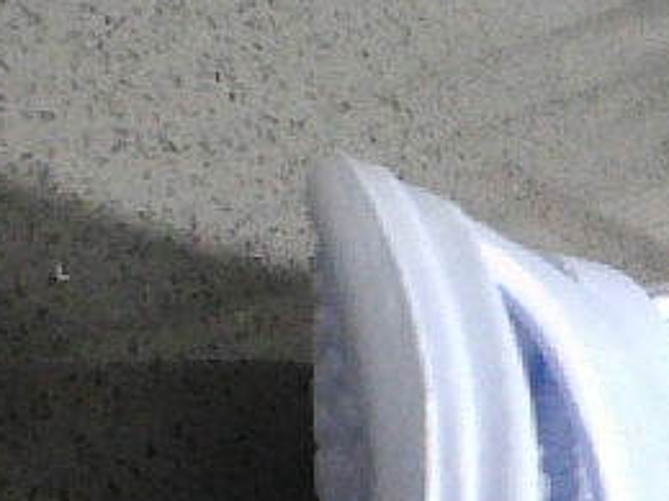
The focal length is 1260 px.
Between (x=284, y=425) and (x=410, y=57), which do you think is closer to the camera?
(x=284, y=425)

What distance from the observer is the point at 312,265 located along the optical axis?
0.307 metres

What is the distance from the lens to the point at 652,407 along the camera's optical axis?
147 mm

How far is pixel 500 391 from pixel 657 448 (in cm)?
4.8

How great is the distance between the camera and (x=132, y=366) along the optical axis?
244mm

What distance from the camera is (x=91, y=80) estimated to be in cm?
25.6

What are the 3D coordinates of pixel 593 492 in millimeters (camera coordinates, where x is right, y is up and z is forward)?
(29, -27, 138)

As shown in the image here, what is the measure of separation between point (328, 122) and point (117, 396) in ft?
0.384

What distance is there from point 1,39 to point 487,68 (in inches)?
8.94

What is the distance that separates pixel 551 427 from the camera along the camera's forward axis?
0.142 m

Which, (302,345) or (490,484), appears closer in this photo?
(490,484)

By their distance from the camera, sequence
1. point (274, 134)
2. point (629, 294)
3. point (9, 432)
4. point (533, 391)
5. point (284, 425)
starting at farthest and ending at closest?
point (274, 134), point (284, 425), point (9, 432), point (629, 294), point (533, 391)

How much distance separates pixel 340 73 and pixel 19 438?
6.29 inches

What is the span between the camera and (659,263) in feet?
1.788

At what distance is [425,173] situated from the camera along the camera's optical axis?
1.223 feet

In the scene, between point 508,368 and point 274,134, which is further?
point 274,134

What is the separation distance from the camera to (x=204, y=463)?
0.836ft

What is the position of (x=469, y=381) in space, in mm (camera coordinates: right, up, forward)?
(11, -11, 105)

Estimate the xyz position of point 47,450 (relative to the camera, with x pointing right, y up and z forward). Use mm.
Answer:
(-49, -34, 222)

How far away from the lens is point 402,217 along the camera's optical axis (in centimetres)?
12.2

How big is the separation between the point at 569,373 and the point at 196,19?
178 millimetres

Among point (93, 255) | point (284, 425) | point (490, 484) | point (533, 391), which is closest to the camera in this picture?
point (490, 484)
